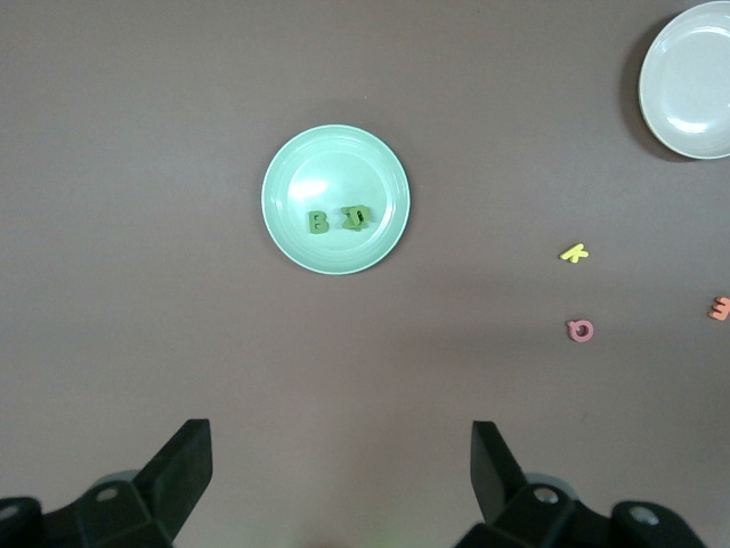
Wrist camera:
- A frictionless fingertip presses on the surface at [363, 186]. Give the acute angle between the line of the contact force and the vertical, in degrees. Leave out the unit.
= 1
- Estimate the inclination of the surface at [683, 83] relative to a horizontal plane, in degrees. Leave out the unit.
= 2
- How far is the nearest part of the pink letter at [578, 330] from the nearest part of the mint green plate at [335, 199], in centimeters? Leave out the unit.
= 27.8
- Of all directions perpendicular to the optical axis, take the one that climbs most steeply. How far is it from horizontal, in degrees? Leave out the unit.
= 7
